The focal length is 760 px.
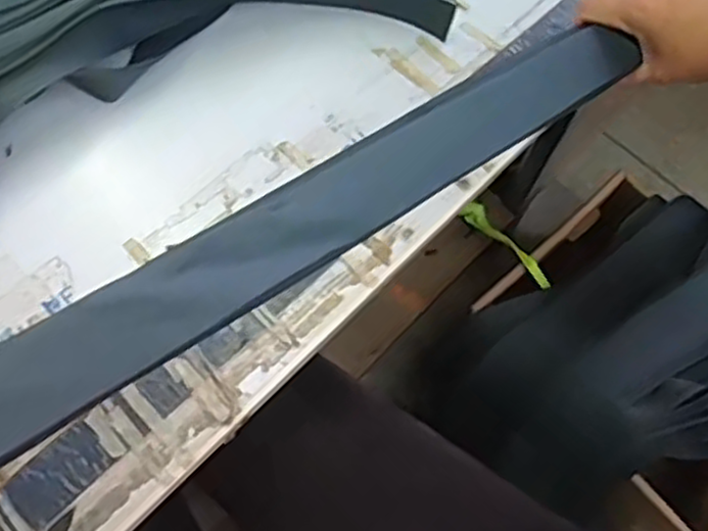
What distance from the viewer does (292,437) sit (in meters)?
0.610

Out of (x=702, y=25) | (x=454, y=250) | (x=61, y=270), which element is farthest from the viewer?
(x=454, y=250)

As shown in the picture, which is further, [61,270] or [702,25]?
[61,270]

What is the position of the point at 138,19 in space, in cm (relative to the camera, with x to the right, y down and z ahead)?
(-17.4, -19.8, 58.7)

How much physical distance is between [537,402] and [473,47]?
2.028 feet

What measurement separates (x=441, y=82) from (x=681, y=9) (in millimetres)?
194

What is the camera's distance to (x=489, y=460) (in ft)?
3.743

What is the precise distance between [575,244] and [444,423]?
32.4 cm

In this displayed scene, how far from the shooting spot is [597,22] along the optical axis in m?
0.502

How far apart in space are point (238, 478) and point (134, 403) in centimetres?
13.2

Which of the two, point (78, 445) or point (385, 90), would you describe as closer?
point (78, 445)

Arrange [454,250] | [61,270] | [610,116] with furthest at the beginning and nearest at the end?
[610,116] → [454,250] → [61,270]

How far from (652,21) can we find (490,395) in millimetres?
721

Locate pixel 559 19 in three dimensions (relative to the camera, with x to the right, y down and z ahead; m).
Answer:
(0.177, -0.212, 0.631)

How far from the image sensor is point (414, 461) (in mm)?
601

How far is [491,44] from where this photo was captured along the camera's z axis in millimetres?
621

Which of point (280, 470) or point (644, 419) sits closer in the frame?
point (280, 470)

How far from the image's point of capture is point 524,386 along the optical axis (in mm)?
1094

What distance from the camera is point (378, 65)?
0.618 m

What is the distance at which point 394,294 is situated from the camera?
3.725 ft

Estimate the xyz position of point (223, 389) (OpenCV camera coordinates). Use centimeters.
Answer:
(-8.8, 8.0, 52.5)

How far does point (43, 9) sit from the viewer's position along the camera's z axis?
1.866 ft

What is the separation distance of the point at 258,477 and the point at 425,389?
567mm
